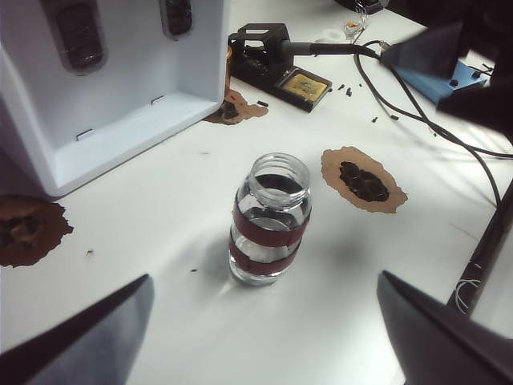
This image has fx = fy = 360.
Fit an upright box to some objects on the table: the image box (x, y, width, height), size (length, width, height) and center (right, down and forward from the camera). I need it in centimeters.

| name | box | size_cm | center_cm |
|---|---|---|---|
| clear glass jar | [229, 153, 82, 133] | [5.7, 4.9, 12.7] | [0.7, 3.3, 30.4] |

